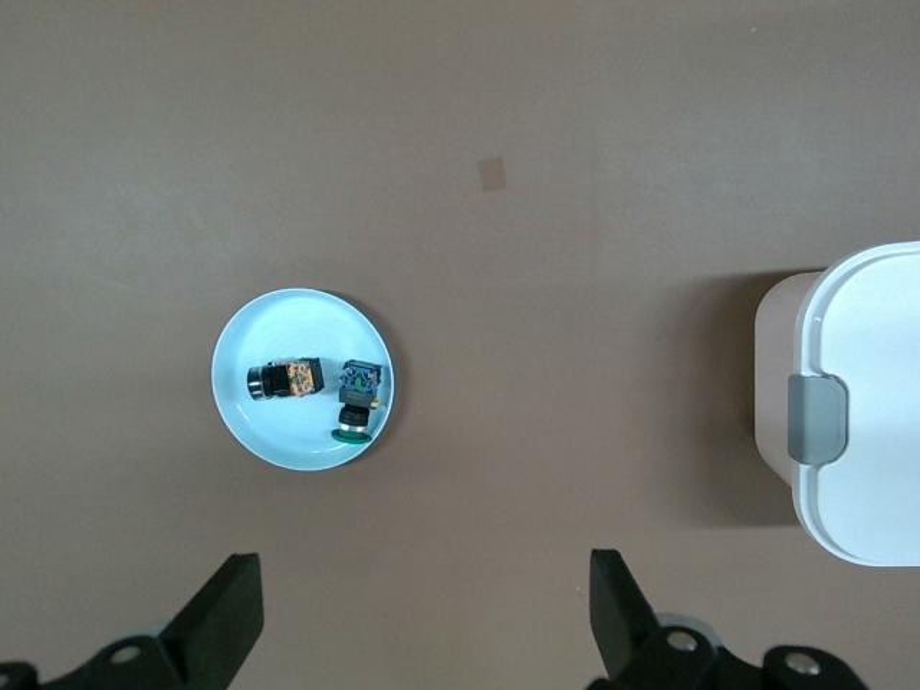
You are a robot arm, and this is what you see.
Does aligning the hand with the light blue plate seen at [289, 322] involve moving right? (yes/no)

no

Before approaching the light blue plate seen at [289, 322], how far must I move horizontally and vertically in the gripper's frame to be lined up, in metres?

It's 0.167 metres left and 0.056 metres up.

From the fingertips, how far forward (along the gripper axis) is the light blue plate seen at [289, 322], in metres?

0.402 metres in the pointing direction.

